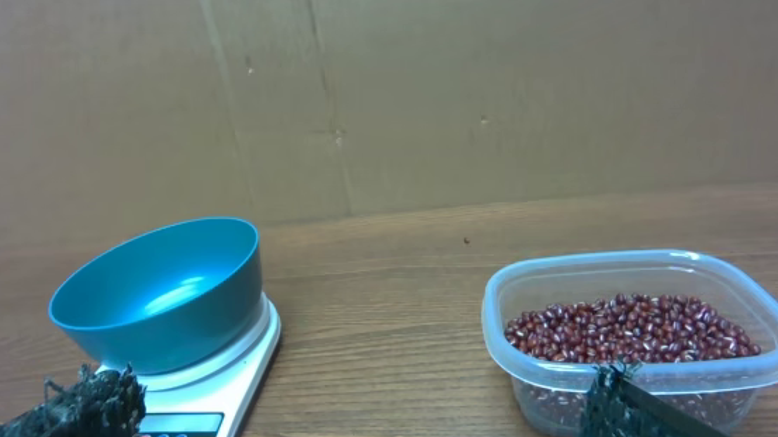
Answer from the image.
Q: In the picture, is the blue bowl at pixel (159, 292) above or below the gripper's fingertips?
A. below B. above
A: B
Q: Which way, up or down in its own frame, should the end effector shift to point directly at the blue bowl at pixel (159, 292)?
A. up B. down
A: B
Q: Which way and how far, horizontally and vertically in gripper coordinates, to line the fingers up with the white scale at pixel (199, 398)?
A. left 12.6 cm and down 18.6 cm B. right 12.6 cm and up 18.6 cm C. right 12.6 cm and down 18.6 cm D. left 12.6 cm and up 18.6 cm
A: A
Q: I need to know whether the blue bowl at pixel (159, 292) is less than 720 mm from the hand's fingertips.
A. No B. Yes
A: B
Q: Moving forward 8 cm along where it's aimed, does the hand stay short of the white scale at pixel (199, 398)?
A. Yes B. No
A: A
